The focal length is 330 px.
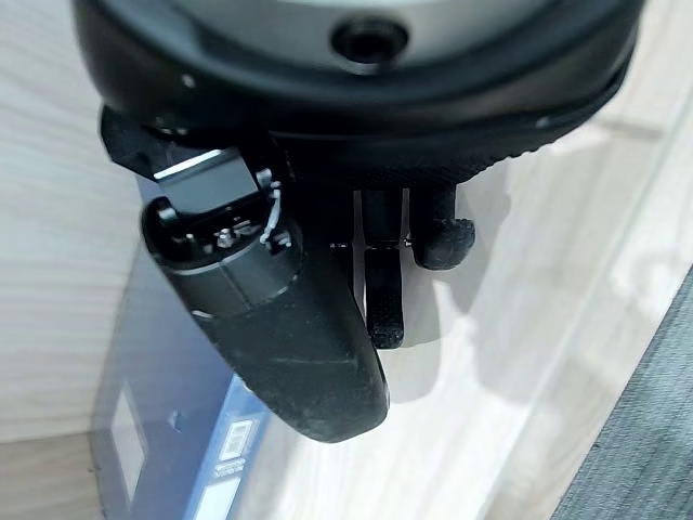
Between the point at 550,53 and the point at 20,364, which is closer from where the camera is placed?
the point at 550,53

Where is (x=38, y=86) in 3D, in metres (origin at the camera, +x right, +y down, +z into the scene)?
(-0.227, -0.137, 0.240)

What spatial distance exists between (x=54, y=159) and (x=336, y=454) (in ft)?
1.02

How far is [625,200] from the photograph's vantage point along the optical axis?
0.09 metres

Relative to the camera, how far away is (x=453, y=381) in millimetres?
112

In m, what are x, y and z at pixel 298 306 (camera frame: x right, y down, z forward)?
(-0.009, 0.007, 0.061)

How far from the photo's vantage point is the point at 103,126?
0.06 metres

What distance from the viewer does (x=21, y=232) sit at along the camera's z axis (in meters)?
0.27

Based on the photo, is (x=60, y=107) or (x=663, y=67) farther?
(x=60, y=107)

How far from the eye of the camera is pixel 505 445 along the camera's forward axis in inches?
3.89

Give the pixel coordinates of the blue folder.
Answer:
(173, 432)

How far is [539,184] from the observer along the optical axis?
10.1cm

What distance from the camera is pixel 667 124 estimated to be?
0.269 ft

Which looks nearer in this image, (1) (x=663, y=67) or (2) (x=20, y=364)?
(1) (x=663, y=67)

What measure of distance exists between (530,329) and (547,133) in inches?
2.42

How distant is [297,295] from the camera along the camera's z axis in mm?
60

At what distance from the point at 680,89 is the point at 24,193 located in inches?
15.06
